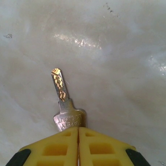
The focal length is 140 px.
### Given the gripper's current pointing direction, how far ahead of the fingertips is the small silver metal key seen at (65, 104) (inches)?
Close to 0.6 inches.

